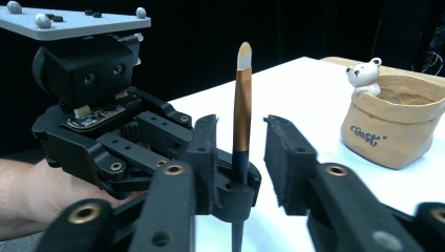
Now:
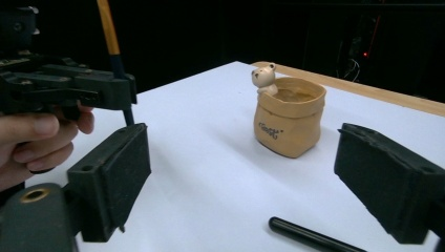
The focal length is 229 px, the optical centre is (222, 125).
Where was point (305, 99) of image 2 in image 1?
[412, 100]
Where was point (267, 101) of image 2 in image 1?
[367, 102]
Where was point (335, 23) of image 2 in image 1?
[415, 10]
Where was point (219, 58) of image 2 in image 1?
[275, 54]
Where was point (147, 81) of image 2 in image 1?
[203, 77]
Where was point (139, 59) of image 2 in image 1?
[197, 56]
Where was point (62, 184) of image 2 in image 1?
hidden
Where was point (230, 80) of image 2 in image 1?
[300, 77]
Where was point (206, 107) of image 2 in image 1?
[278, 106]
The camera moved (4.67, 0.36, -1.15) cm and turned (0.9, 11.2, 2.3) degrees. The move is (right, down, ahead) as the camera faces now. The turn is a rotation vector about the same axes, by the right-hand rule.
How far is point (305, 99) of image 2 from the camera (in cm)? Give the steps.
Same point in image 1: (412, 100)
Lens distortion: small
Corrected for the turn = (412, 100) rotated by (-0.9, -11.2, -2.3) degrees = (345, 101)
Parallax in x = 345 - 305 = 40 px
Pixels from centre = 345 - 222 = 123 px
Depth = (focal length * move right - pixels from centre * move ahead) / parallax = (229 * 4.67 - 123 * (-1.15)) / 40 = (1069.43 - (-141.45)) / 40 = 1210.88 / 40 = 30.3 cm
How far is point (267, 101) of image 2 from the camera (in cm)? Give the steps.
Same point in image 1: (367, 102)
Lens distortion: small
Corrected for the turn = (367, 102) rotated by (-0.9, -11.2, -2.3) degrees = (310, 103)
Parallax in x = 310 - 267 = 43 px
Pixels from centre = 310 - 222 = 88 px
Depth = (focal length * move right - pixels from centre * move ahead) / parallax = (229 * 4.67 - 88 * (-1.15)) / 43 = (1069.43 - (-101.2)) / 43 = 1170.63 / 43 = 27.2 cm
